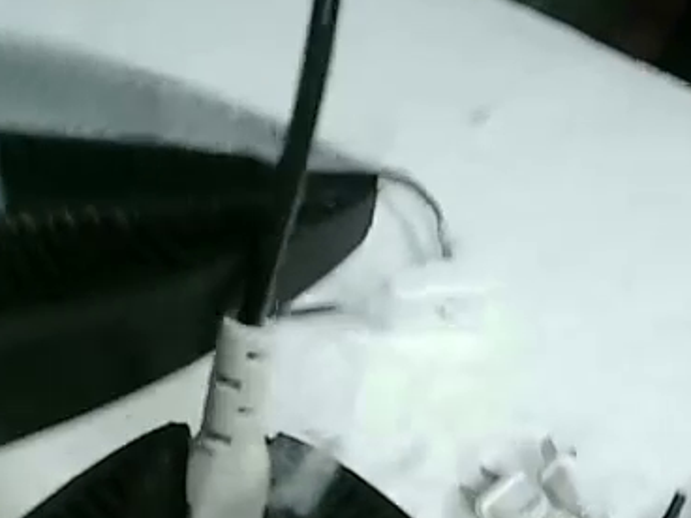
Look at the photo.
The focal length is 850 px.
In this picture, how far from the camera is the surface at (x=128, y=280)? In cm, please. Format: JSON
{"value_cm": 11.3}
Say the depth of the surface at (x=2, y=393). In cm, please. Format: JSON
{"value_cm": 10.6}
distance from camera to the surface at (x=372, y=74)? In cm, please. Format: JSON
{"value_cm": 55.1}
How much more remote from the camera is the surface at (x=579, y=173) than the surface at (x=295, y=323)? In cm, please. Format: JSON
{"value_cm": 8.5}
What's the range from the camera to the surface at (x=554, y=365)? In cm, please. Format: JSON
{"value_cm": 38.6}
